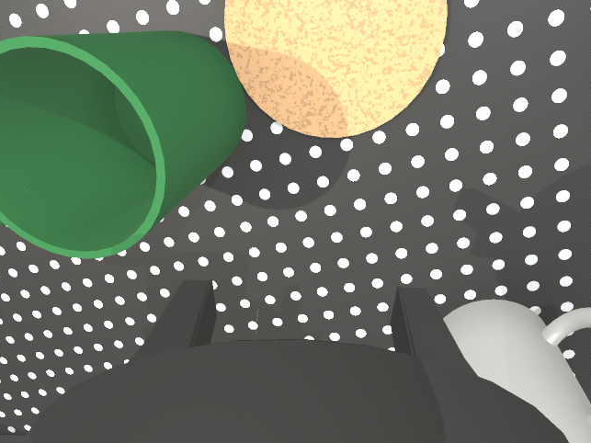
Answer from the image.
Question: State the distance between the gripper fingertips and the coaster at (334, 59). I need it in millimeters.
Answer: 154 millimetres.

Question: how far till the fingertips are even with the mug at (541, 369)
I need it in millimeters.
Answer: 61 millimetres.

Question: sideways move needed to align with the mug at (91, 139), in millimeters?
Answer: Left: 107 millimetres.

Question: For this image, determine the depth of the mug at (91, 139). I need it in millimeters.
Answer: 227 millimetres.

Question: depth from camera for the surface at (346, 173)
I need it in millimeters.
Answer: 252 millimetres.

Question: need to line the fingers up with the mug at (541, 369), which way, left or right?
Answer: Right.

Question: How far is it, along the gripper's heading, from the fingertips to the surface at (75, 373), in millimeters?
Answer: 134 millimetres.

